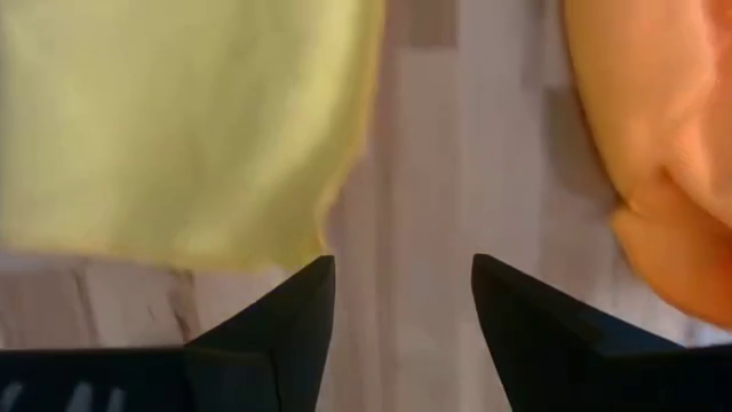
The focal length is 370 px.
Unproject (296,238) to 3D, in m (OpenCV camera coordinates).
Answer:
(-0.035, 0.014, 0.172)

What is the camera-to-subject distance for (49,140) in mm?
158

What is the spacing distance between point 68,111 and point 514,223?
0.21 m

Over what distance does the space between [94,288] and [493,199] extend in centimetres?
19.7

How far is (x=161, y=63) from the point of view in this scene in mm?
158

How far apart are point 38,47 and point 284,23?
0.333 feet

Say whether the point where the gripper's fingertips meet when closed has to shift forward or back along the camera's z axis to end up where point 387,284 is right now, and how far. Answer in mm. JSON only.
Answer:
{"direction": "forward", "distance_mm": 80}

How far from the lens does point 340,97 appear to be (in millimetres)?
167

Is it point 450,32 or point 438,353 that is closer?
point 450,32

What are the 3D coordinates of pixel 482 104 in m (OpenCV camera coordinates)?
(0.053, -0.050, 0.180)

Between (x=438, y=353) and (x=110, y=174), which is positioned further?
(x=438, y=353)

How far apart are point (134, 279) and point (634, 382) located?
0.631ft

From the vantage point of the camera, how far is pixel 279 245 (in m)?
0.17

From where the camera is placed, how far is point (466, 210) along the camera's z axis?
188 millimetres

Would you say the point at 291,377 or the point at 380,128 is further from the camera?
the point at 380,128

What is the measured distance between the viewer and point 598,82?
0.17m

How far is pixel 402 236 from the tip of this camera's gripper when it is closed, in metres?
0.08

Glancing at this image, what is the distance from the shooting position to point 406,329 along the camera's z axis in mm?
194

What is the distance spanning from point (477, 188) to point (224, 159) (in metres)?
0.12

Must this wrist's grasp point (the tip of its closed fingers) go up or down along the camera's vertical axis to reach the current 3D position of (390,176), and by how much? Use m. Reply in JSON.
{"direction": "up", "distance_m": 0.034}

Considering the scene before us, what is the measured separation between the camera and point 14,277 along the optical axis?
0.17 meters

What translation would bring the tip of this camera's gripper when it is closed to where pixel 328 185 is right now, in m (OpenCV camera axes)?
(-0.031, -0.029, 0.063)

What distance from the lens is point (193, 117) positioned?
0.16m

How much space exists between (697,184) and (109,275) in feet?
0.93

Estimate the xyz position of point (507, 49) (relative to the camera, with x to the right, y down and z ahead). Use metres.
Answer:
(0.065, -0.076, 0.178)
